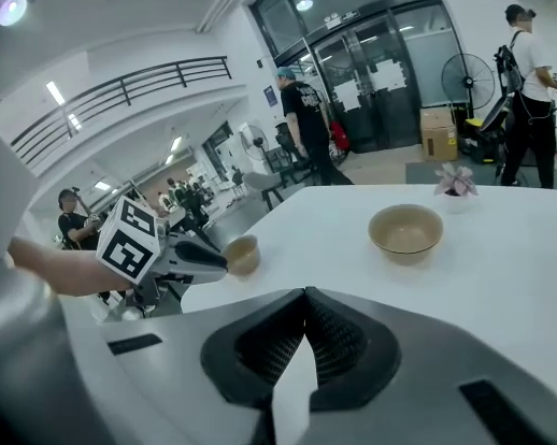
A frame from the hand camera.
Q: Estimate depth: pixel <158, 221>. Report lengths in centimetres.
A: 22.4 cm
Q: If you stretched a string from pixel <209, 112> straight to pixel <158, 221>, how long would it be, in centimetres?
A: 473.0 cm
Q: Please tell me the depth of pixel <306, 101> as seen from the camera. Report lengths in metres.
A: 1.229 m
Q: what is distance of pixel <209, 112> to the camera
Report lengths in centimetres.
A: 362.3 cm
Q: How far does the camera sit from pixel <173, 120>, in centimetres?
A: 300.5 cm
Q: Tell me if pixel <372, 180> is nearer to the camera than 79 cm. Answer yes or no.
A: No
